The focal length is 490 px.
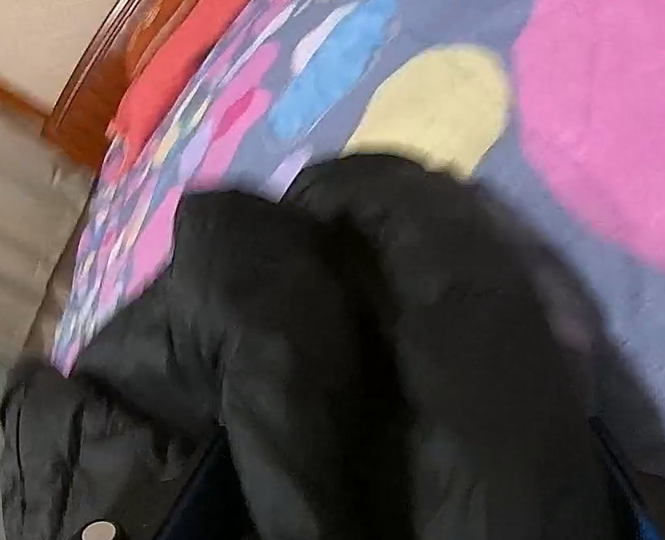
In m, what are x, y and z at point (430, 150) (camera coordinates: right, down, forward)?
(0.037, -0.047, 0.185)

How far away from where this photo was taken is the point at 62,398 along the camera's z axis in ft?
0.500

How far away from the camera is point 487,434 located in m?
0.079

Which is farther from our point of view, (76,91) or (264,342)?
(76,91)

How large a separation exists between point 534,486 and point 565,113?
11.4 cm

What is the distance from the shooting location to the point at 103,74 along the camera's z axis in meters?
1.615

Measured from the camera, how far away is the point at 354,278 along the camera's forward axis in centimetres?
11.6

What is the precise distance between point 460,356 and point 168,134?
96.3 cm

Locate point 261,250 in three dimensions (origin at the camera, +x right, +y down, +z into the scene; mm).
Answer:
(-17, -5, 113)

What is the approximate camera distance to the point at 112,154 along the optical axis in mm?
1691

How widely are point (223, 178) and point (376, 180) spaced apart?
307mm

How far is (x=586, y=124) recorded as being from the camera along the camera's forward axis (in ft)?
0.419

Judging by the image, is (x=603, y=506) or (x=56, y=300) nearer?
(x=603, y=506)

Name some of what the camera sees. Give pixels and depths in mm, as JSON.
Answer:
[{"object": "jacket", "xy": [398, 407], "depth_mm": 96}]

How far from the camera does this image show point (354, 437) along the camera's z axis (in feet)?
0.302

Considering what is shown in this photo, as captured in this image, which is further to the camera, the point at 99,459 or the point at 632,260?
the point at 99,459

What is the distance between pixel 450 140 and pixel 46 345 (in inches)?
107.36

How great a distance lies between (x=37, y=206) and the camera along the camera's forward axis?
6.010 ft
